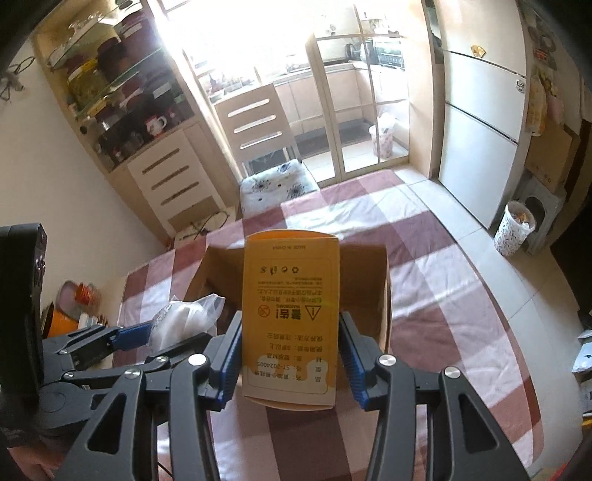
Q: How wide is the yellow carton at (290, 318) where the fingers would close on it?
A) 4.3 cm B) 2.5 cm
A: A) 4.3 cm
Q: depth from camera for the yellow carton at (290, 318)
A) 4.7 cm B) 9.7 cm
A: B) 9.7 cm
